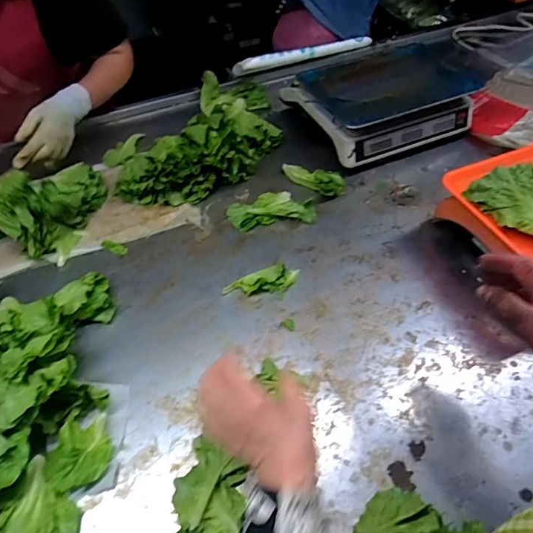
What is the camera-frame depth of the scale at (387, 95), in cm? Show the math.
Edges: (310, 118), (492, 65)
Physical span across the line of sight: about 43.2 cm
Apparent span = sqrt((492 - 310)^2 + (118 - 65)^2) = 190 px
Focal length: about 420 px
Depth = focal length * physical span / apparent span = 420 * 43.2 / 190 = 95.5 cm
